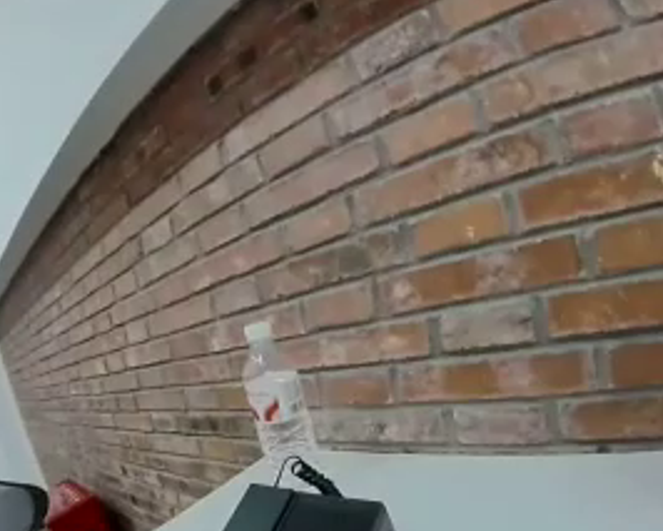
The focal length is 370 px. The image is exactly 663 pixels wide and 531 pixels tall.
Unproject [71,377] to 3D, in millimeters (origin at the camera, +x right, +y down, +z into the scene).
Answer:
(-930, 374, 1097)

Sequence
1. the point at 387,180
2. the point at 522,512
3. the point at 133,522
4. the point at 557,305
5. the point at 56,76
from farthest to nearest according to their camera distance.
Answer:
the point at 133,522 > the point at 56,76 > the point at 387,180 > the point at 557,305 > the point at 522,512

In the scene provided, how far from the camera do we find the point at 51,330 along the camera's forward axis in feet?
3.787

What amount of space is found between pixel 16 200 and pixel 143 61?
62.7 centimetres

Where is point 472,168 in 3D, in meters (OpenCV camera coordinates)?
(0.158, -0.111, 0.439)

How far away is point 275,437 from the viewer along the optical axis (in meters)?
0.424

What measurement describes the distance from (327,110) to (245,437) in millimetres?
568

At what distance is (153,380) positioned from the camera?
79.9 centimetres

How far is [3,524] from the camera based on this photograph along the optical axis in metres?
0.098

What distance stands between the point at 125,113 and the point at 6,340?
1859mm

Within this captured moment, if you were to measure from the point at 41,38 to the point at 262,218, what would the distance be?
0.695 metres

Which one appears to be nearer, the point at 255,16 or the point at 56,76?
the point at 255,16

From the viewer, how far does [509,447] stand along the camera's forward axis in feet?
1.379

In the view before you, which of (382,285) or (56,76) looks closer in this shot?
(382,285)

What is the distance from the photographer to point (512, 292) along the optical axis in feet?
1.386

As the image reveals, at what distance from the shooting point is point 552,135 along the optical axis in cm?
39.5

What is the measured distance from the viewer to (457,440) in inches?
17.84

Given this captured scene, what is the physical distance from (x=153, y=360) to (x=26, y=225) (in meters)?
0.596

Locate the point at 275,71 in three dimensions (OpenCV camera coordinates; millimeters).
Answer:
(-72, -293, 557)

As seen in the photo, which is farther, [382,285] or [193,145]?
[193,145]

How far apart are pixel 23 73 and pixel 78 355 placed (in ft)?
2.832

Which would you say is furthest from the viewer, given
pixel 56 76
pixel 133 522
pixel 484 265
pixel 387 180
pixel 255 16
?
pixel 133 522

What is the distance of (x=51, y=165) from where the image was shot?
27.00 inches
